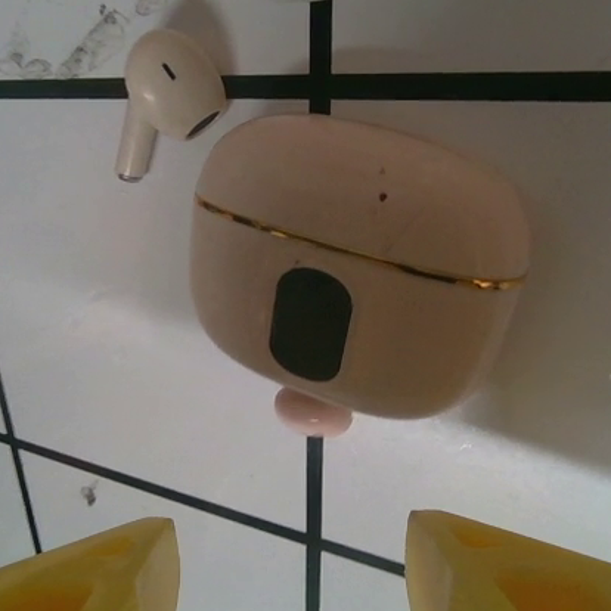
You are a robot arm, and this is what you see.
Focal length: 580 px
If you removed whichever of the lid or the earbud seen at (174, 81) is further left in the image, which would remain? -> the lid
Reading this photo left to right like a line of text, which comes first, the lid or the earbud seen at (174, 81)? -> the earbud
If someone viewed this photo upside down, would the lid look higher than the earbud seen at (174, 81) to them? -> yes
